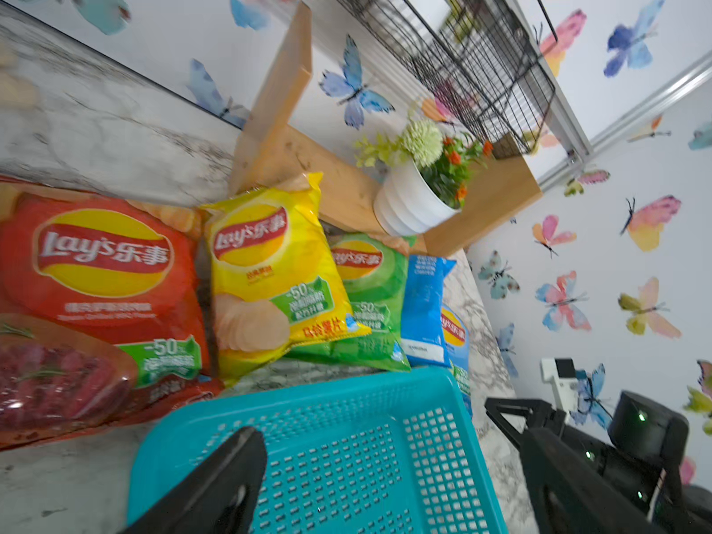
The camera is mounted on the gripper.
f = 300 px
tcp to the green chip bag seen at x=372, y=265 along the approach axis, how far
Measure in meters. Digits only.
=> 0.300
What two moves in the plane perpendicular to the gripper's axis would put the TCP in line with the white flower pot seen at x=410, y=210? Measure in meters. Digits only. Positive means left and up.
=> -0.029, -0.044
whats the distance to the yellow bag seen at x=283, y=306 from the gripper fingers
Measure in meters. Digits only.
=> 0.230
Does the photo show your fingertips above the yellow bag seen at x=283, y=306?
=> no
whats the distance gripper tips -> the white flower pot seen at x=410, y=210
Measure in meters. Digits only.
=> 0.403
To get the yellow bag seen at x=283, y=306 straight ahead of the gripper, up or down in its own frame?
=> down
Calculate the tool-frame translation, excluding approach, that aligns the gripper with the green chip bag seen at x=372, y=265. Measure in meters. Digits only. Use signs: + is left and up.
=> 0.027, -0.087
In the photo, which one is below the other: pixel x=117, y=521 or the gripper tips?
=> pixel x=117, y=521
